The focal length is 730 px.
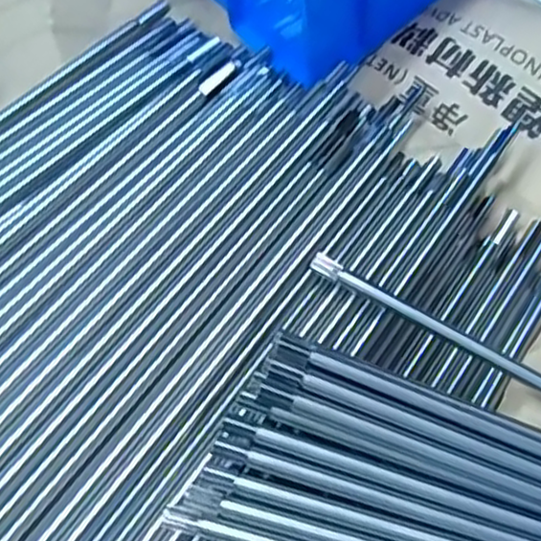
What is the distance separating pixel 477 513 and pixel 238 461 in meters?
0.09

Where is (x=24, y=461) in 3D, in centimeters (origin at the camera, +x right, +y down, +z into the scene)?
(-10.2, 8.0, 32.9)

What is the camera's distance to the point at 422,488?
267 mm

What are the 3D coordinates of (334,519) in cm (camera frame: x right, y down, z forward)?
(2.4, 8.8, 26.0)

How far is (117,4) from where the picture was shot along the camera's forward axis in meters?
0.48

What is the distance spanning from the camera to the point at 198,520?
259mm

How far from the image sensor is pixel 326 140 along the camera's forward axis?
34.7 centimetres

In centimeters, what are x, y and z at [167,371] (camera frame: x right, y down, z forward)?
(-4.6, 4.7, 34.8)

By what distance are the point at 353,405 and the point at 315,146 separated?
0.13 m

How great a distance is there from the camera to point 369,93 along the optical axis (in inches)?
16.79

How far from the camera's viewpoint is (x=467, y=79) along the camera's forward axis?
40.3 cm

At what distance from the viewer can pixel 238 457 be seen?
0.26 metres

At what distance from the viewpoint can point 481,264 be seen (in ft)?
1.13

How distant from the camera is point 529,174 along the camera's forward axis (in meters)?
0.38

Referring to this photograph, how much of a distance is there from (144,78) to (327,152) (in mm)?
143
